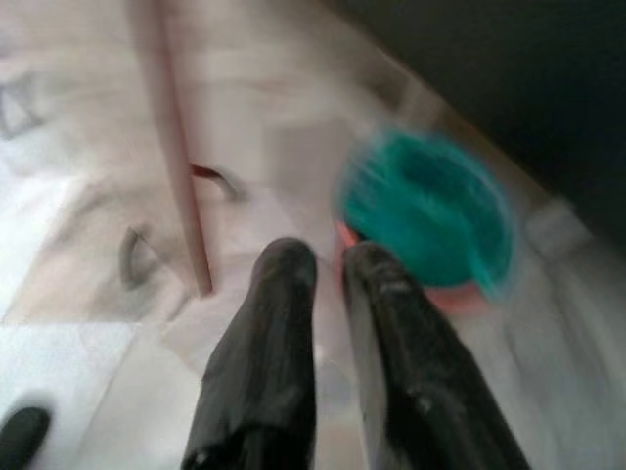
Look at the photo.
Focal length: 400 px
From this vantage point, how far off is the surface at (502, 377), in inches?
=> 30 inches
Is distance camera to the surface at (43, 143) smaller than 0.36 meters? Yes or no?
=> no
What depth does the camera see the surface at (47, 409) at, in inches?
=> 25 inches
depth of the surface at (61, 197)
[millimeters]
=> 820 millimeters
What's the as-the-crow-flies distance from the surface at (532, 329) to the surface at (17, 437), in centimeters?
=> 93 centimeters
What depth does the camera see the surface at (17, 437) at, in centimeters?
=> 60 centimeters
